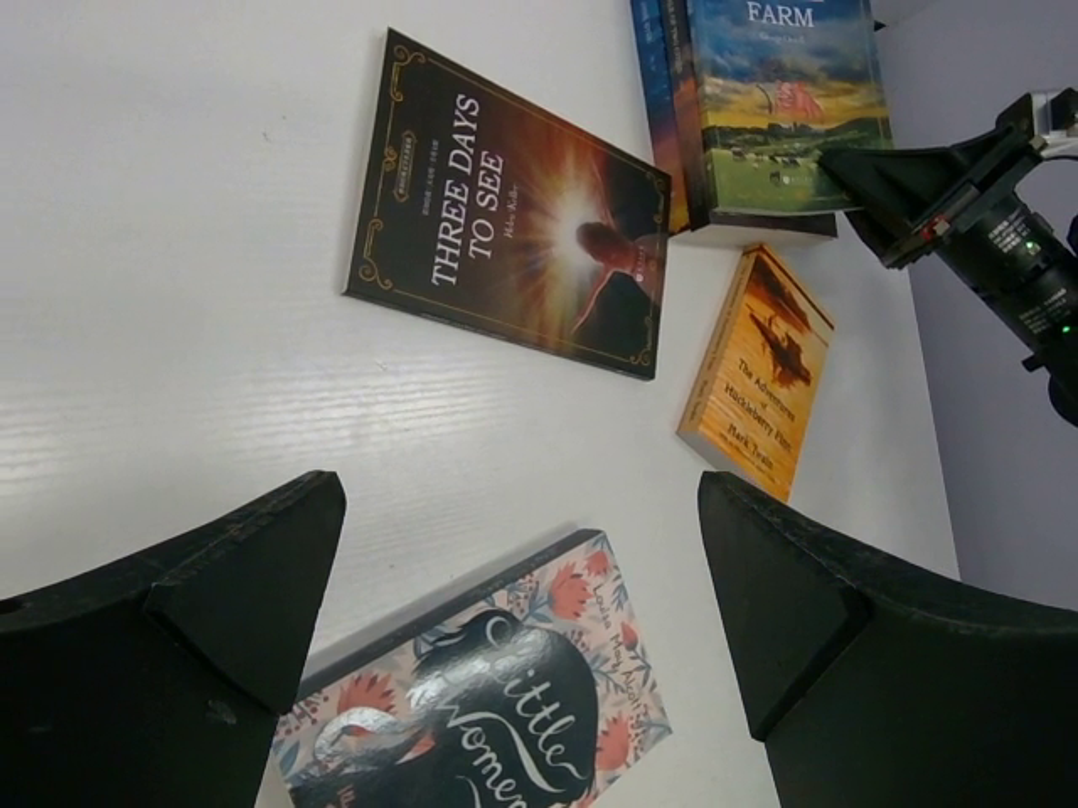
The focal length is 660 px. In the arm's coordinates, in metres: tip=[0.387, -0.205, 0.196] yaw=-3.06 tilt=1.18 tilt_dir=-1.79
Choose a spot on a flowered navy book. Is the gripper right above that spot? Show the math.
Flowered navy book: at (511, 697)
Going straight down, the gripper lands at: (293, 511)
Error right in the image ≈ 0.108 m
Error up in the image ≈ -0.091 m
Image right, in the arm's axes = (cos(yaw), sin(yaw)) = (cos(-3.06), sin(-3.06)) = (-0.997, -0.082)
Image up, in the arm's axes = (-sin(yaw), cos(yaw)) = (0.082, -0.997)
Move = error right × image right + error up × image up = 0.108 × (-0.997, -0.082) + (-0.091) × (0.082, -0.997) = (-0.115, 0.082) m
Target = tip + move = (0.387, -0.205) + (-0.115, 0.082) = (0.272, -0.123) m
Length of the move = √((-0.115)² + 0.082²) = 0.141 m
Lined up (within 0.02 m)? 0.141 ≥ 0.02, so no
